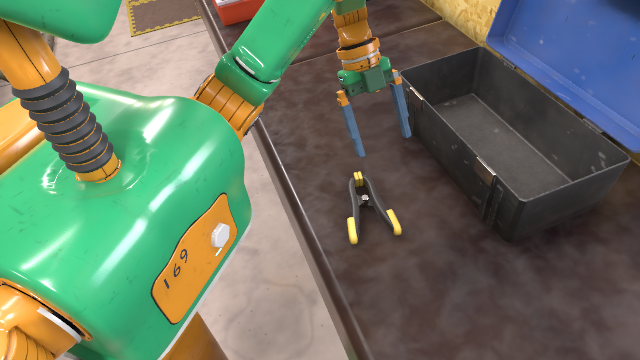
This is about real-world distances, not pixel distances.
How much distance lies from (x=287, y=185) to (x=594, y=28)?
0.631 meters

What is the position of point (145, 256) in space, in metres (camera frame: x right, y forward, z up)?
(-0.158, 0.398, -0.069)

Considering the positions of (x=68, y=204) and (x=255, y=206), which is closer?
(x=68, y=204)

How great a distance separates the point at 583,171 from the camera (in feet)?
2.600

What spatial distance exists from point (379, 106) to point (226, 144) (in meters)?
0.631

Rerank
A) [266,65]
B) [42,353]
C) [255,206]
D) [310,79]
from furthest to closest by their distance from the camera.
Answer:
[255,206], [310,79], [266,65], [42,353]

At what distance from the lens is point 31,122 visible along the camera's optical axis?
470mm

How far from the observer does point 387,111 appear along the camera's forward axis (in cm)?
102.9

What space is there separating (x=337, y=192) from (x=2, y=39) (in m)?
0.630

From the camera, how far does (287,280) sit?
180.3cm

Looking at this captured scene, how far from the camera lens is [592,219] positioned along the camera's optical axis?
2.522 ft

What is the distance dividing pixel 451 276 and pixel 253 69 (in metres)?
0.461

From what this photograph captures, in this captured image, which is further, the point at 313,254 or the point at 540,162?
the point at 540,162

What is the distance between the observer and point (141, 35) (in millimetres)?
3427

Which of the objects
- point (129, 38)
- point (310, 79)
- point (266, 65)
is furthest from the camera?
point (129, 38)

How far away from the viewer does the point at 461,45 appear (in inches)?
46.78

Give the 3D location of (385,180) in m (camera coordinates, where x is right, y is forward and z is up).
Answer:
(0.131, 0.882, -0.001)

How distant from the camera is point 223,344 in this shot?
5.397 ft

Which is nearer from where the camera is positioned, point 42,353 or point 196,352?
point 42,353

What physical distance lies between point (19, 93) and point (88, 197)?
0.101 m

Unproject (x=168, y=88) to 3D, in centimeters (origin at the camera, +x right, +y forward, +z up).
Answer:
(-98.9, 287.4, 59.7)

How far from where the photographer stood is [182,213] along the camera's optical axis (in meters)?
0.442

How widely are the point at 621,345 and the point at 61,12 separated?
0.761 m
